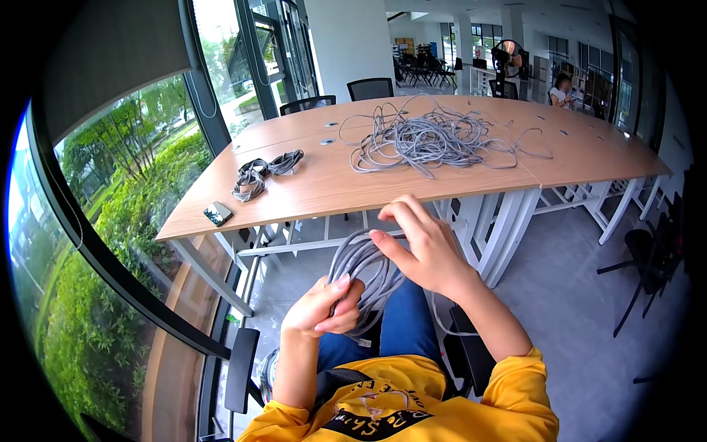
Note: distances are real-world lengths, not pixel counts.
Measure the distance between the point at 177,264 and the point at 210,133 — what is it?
95.1 cm

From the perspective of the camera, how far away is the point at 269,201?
67.5 cm

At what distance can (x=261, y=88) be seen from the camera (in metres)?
2.101

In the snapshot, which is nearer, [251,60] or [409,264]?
[409,264]

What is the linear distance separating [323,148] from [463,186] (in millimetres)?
585

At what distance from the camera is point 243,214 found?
64.4cm

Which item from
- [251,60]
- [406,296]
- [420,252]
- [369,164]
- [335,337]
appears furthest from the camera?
[251,60]

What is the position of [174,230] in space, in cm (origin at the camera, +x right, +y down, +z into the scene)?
(-66.7, 3.3, 64.8)

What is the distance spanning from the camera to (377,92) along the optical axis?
82.48 inches

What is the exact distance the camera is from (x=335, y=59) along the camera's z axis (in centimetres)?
187.7

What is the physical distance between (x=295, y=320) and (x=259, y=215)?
46.5cm

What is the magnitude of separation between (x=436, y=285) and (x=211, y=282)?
116.4 cm

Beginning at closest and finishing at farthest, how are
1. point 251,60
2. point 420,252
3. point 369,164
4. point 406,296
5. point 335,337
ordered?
point 420,252
point 335,337
point 406,296
point 369,164
point 251,60

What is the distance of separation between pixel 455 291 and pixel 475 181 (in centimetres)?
49.6

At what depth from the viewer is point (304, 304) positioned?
0.747 feet

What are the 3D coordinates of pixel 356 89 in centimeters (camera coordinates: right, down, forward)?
(2.4, -134.5, 204.4)

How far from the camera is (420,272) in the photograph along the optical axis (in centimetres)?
22.3

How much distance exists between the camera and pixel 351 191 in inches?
25.09

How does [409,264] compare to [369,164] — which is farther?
[369,164]

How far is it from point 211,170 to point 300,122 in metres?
0.784

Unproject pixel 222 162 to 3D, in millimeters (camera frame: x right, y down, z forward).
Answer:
(-714, -322, 1051)

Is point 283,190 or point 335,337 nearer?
point 335,337

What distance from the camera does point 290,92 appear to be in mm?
3352
